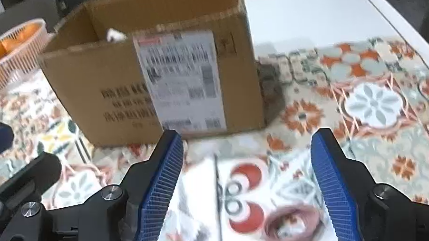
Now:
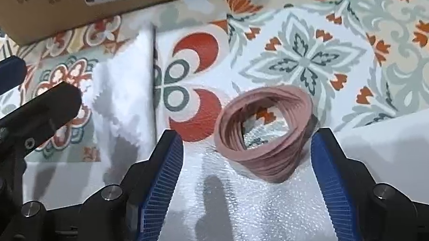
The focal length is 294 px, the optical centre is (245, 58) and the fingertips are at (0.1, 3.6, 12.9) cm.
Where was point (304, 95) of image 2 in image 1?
[315, 210]
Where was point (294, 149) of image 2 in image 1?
[309, 238]
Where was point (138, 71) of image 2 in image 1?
[206, 186]
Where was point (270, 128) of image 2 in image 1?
[294, 227]
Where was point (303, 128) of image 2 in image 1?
[314, 228]
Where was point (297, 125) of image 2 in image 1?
[310, 225]
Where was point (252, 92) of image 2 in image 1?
[284, 207]
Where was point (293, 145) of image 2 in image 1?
[308, 237]
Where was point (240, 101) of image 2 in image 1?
[276, 212]
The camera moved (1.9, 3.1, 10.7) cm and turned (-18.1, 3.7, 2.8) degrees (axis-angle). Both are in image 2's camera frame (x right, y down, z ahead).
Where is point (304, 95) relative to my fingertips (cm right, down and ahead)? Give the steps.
Match in image 1: (315, 210)
Lens distortion: too large to triangulate
Depth: about 14.2 cm
Right of the camera = (x - centre x) * depth / focal length = (304 - 245) * 14.2 / 294 = 2.8 cm
Down from the camera = (y - centre y) * depth / focal length = (95 - 58) * 14.2 / 294 = 1.8 cm
From the fingertips = (right, down, depth) - fingertips = (2.8, 1.8, 14.2) - (0.1, 3.6, 12.9) = (2.7, -1.8, 1.3) cm
If I closed now, would that point be between the fingertips? no
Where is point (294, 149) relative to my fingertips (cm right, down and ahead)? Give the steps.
Match in image 1: (309, 238)
Lens distortion: too large to triangulate
Depth: about 13.3 cm
Right of the camera: about 2.3 cm
Down from the camera: about 4.3 cm
From the fingertips = (right, down, depth) - fingertips = (2.3, 4.3, 13.3) - (0.1, 3.6, 12.9) = (2.2, 0.7, 0.4) cm
If I closed now, would that point be between the fingertips? maybe
